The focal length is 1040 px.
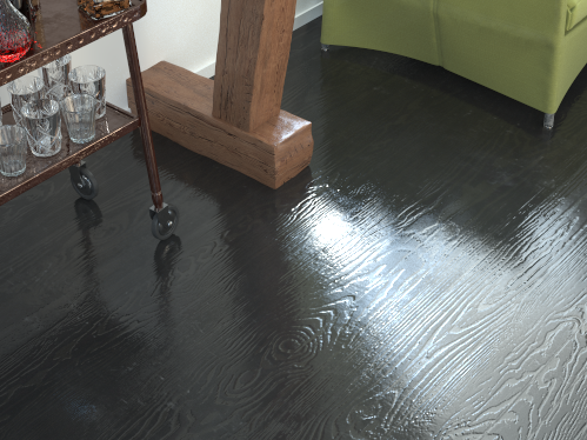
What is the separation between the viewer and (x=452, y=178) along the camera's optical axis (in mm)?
3121

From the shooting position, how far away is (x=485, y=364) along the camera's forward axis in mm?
2514

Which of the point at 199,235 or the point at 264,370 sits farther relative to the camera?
the point at 199,235

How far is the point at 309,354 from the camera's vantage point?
2531mm

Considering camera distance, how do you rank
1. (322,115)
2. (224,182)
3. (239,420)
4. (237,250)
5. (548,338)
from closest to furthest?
(239,420) → (548,338) → (237,250) → (224,182) → (322,115)

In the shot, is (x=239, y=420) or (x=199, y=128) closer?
(x=239, y=420)

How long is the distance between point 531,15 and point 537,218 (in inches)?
25.7

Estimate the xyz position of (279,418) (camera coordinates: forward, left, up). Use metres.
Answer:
(2.37, 0.03, -0.44)

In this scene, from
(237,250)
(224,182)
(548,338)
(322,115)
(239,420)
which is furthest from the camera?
(322,115)

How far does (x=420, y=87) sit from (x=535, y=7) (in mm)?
518

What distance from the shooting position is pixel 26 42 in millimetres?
2195

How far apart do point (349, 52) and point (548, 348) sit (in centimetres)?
155

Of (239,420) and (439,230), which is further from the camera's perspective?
(439,230)

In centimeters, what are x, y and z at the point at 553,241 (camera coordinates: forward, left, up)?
(289, -69, -5)

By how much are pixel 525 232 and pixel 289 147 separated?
2.27 ft

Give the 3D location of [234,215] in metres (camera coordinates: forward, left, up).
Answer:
(2.97, 0.17, 0.01)

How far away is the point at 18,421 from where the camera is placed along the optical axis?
92.4 inches

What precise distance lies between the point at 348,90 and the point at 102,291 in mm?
1245

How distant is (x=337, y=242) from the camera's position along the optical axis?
113 inches

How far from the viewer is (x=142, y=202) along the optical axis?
3015 millimetres

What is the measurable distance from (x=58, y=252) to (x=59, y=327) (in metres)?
0.30

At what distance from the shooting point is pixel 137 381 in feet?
8.04

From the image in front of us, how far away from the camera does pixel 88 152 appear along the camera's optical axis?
2516 mm
